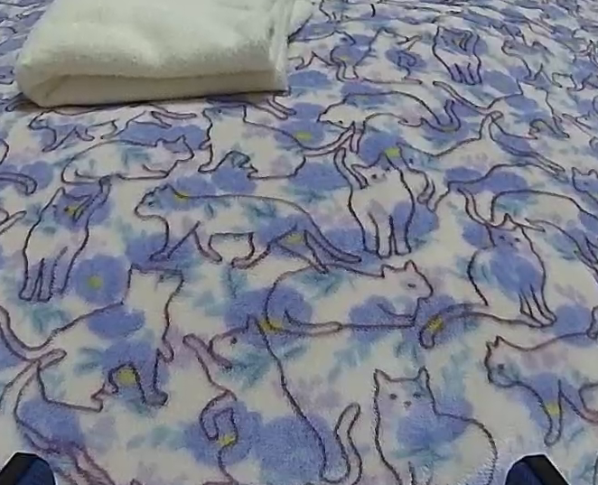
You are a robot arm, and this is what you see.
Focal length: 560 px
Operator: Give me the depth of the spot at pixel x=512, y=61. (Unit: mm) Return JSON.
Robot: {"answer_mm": 605}
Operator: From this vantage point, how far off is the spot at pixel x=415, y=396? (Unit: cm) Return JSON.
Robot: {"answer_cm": 31.3}
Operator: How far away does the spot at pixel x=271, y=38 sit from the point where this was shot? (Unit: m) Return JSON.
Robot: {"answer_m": 0.516}
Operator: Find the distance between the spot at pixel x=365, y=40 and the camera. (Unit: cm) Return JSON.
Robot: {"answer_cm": 60.3}
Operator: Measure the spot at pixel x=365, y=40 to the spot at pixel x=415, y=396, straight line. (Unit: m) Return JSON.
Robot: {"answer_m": 0.431}
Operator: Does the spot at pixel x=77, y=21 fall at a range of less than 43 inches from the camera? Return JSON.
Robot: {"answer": true}
